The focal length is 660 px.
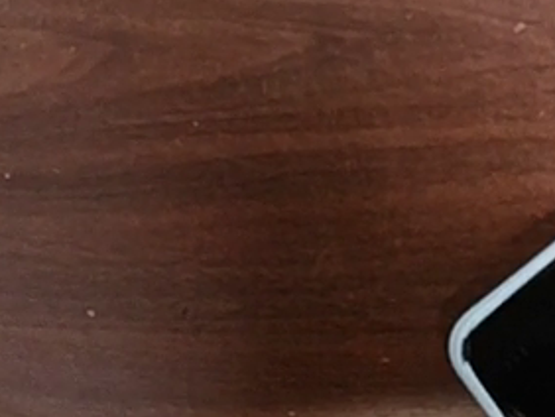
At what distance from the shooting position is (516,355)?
7.55 inches

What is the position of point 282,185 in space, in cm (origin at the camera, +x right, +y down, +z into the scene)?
(0.2, -0.7, 21.8)

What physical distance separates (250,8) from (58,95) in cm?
7.6

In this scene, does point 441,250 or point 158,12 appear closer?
point 441,250

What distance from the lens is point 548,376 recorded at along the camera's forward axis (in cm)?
19.0

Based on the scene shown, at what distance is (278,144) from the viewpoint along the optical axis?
22.0cm

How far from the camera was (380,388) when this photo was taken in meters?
0.20

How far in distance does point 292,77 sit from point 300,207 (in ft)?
0.15

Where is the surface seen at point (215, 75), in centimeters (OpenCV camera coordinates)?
(-2.2, -4.5, 22.5)

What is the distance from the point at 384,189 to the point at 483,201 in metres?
0.03

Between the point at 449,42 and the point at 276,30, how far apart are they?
6.1cm

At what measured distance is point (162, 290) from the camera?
21.6 centimetres

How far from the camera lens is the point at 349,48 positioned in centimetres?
22.3

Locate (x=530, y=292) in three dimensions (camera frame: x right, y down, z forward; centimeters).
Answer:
(7.7, 2.6, 19.3)

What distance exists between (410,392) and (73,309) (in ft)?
0.38

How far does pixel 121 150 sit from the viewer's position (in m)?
0.22

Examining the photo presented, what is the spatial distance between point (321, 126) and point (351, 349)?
74 millimetres

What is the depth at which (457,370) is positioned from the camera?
20.1 cm

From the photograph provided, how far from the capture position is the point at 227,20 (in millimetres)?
228
